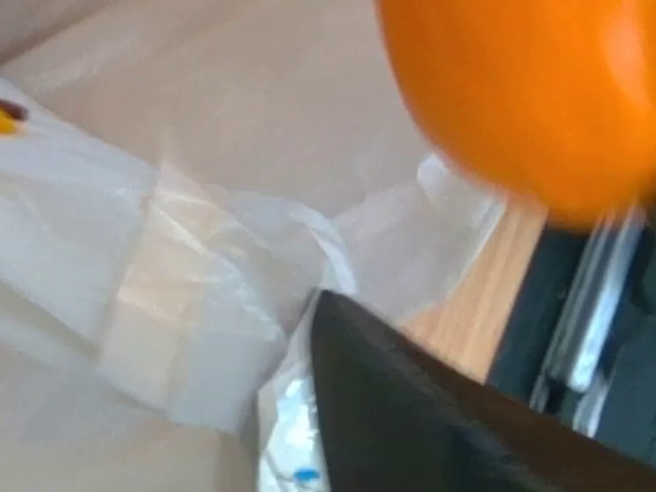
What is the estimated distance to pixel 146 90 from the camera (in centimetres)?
41.1

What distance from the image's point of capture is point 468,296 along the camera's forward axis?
0.478 meters

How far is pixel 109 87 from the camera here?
40.3cm

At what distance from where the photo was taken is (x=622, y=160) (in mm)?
190

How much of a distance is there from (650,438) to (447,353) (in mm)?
109

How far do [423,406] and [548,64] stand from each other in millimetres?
91

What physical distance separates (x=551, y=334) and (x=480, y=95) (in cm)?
33.0

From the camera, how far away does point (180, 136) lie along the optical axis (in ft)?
1.365

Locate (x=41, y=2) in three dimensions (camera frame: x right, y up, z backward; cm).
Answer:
(-11.6, 9.9, -39.2)

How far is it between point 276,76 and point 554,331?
0.589 ft

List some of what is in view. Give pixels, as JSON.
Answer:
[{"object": "plastic bag", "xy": [17, 206]}]

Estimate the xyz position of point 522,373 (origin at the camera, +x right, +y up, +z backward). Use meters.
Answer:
(0.084, -0.058, -0.495)

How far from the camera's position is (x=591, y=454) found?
3.89 inches

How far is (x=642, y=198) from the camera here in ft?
0.643

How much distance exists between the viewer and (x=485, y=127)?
0.636 ft
